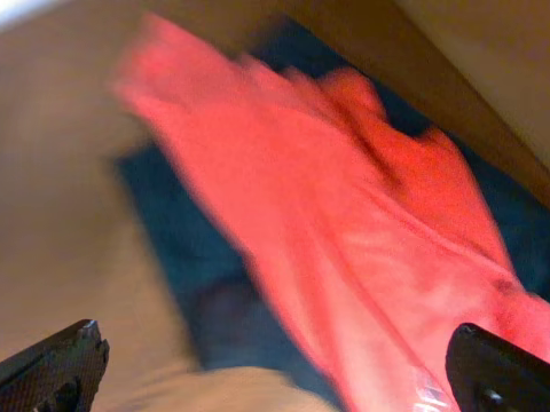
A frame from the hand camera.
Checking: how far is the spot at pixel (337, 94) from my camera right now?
39.6 cm

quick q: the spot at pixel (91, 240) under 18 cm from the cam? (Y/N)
N

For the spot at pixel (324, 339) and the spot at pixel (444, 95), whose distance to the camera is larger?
the spot at pixel (444, 95)

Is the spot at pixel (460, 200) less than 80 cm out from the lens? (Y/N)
Y

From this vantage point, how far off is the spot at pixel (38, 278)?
33.2 cm

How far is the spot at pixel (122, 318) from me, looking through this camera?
32.4 cm

